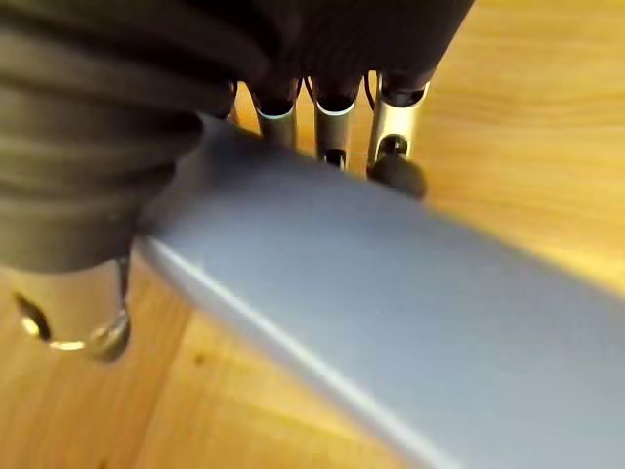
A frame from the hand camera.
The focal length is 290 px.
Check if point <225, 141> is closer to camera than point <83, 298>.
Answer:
No
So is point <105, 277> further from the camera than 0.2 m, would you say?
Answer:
No
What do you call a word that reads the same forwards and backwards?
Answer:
A palindrome
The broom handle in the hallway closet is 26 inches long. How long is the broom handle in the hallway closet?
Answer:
The broom handle is 26 inches long.
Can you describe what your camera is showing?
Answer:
My dark-sleeved hand with metallic fingers is over a smooth, flat, blue-grey object, with a light wooden surface beneath.
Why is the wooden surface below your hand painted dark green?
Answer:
It isn't dark green; the wood is a light yellowish-brown.
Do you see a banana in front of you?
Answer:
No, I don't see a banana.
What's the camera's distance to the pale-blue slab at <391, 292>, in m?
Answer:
About 0.061 m
